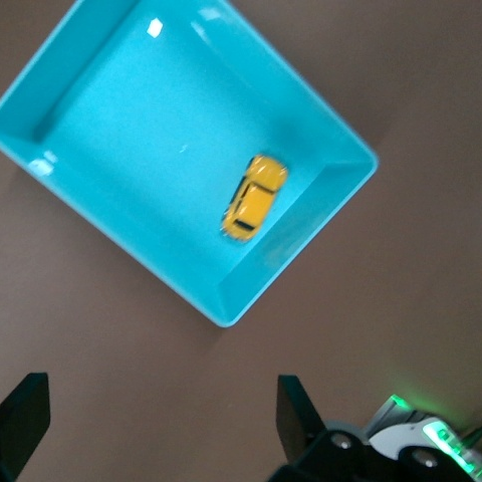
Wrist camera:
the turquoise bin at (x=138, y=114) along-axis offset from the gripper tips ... 326 millimetres
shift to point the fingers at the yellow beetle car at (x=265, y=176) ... 100 millimetres to the right, 103 millimetres up
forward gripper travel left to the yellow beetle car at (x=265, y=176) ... 315 millimetres
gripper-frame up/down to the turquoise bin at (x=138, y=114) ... 177 millimetres up
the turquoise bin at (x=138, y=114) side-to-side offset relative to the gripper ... 52 millimetres to the left
